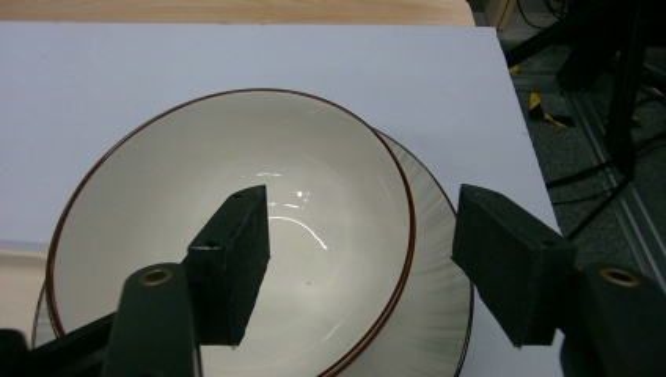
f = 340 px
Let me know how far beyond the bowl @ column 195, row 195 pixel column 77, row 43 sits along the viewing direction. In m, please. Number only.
0.151
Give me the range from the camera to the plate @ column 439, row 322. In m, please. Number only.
0.139
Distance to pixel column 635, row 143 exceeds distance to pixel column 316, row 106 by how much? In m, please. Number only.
0.836
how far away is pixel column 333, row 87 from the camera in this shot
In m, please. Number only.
0.251
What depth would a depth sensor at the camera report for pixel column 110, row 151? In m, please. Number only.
0.126
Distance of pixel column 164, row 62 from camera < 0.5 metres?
yes
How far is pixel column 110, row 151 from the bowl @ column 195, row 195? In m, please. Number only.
0.037
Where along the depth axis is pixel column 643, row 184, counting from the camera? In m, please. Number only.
0.913
